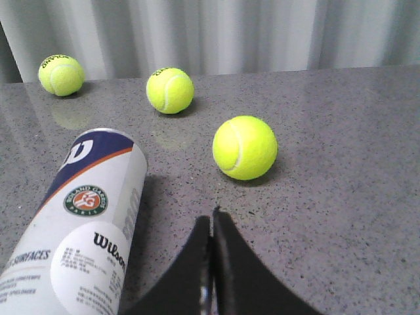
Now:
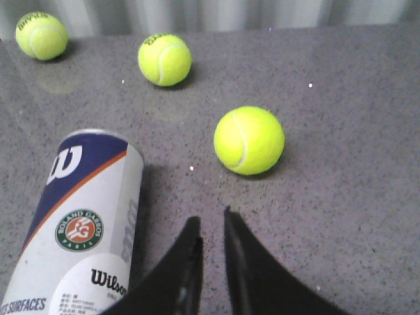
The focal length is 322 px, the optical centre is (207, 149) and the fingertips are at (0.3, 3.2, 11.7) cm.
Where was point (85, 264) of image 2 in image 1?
[89, 227]
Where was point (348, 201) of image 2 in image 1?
[340, 202]
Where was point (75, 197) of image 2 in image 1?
[83, 176]
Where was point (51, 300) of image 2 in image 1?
[55, 251]
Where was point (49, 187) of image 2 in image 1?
[61, 171]
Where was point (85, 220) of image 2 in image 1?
[92, 193]
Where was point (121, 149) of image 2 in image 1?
[128, 145]
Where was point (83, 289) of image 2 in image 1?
[85, 247]
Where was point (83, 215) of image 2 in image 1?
[90, 189]
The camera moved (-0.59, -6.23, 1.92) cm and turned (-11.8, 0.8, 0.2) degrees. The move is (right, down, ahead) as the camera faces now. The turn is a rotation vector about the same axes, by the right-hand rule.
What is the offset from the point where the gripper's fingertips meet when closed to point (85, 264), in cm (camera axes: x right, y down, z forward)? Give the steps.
Same point in image 1: (89, 227)
Lens distortion: small
With the camera's turn undone = (89, 227) rotated by (11.8, -0.8, -0.2) degrees = (87, 160)
Parallax in y = 160 - 264 = -104 px
Pixels from centre = 160 - 149 = 11 px
Depth = (focal length × move down - pixels from centre × move ahead) / parallax = (322 × (-6.23) - 11 × 1.92) / (-104) = (-2006.06 - 21.12) / (-104) = -2027.18 / (-104) = 19.5 cm
Right of the camera = (x - centre x) × depth / focal length = (85 - 207) × 19.5 / 322 = -7.4 cm
Down from the camera = (y - centre y) × depth / focal length = (264 - 149) × 19.5 / 322 = 7.0 cm
Offset = (right, down, depth) - fingertips = (-7.4, 7.0, 19.5) - (0.3, 3.2, 11.7) = (-7.7, 3.8, 7.8) cm
Would closing now pinch that exact spot? no
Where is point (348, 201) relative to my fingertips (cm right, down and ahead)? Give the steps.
Same point in image 1: (340, 202)
Lens distortion: small
With the camera's turn undone = (340, 202) rotated by (11.8, -0.8, -0.2) degrees = (333, 135)
Parallax in y = 135 - 201 = -66 px
Pixels from centre = 135 - 149 = -14 px
Depth = (focal length × move down - pixels from centre × move ahead) / parallax = (322 × (-6.23) - (-14) × 1.92) / (-66) = (-2006.06 - (-26.88)) / (-66) = -1979.18 / (-66) = 30.0 cm
Right of the camera ≈ 13.0 cm
Down from the camera ≈ 4.7 cm
Offset = (right, down, depth) - fingertips = (13.0, 4.7, 30.0) - (0.3, 3.2, 11.7) = (12.7, 1.5, 18.3) cm
Would closing now pinch that exact spot? no
